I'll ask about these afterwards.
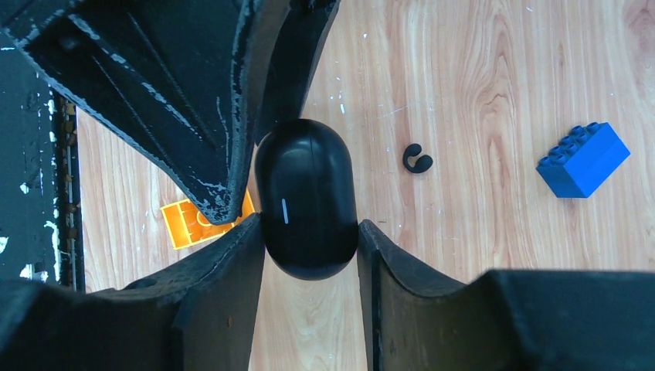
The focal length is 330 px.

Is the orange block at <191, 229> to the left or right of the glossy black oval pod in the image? left
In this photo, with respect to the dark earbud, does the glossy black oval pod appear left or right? left
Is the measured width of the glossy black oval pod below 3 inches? yes
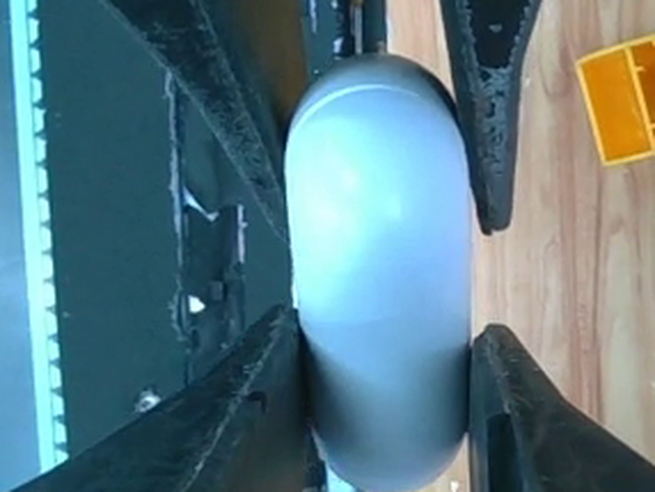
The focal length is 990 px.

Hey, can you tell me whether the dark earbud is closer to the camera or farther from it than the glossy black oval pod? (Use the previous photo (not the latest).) farther
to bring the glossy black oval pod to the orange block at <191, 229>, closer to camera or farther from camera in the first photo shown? farther
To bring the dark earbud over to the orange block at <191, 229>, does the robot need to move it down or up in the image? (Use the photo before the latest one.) down
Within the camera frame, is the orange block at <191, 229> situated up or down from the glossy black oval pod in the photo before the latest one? down
